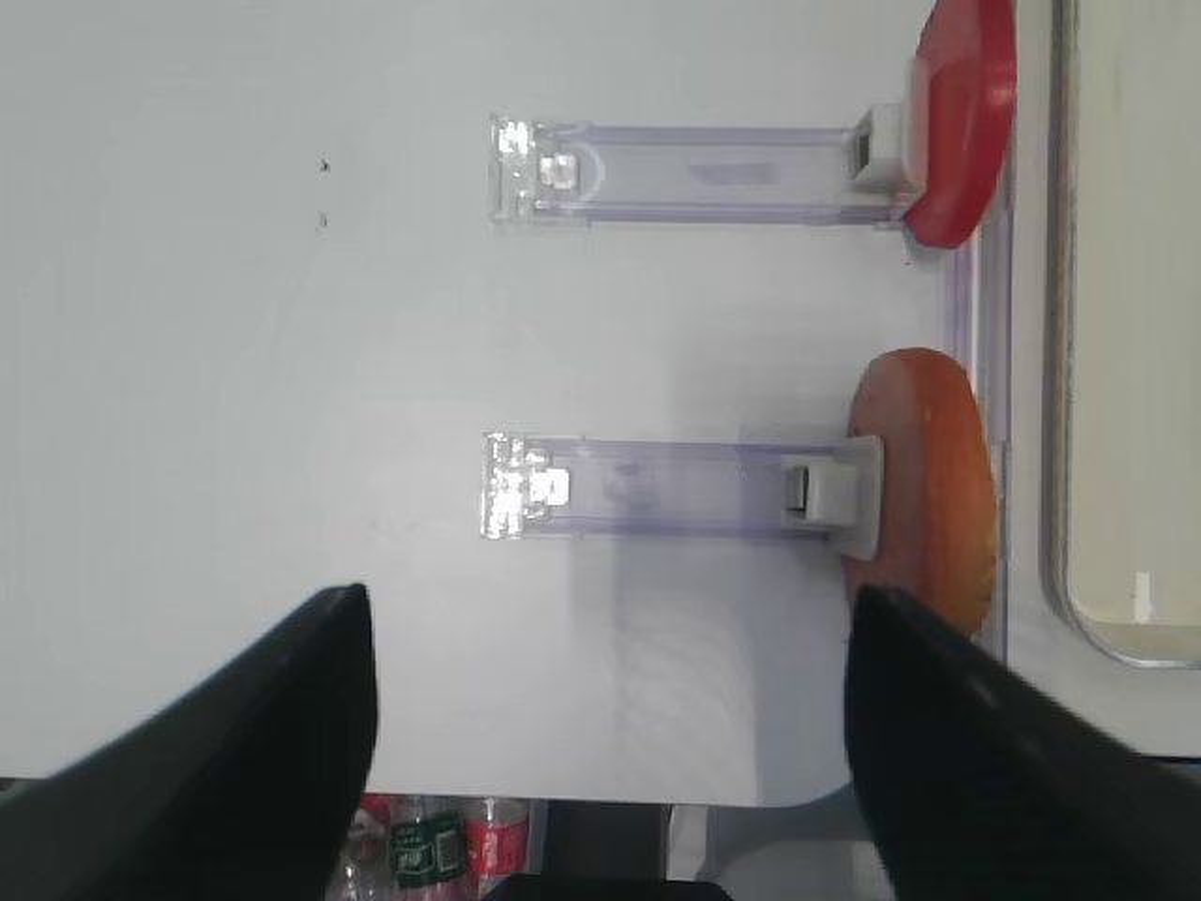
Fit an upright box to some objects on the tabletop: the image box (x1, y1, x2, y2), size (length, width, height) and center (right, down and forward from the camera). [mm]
clear plastic rail: [482, 434, 882, 557], [128, 37, 52], [22, 14, 309] mm

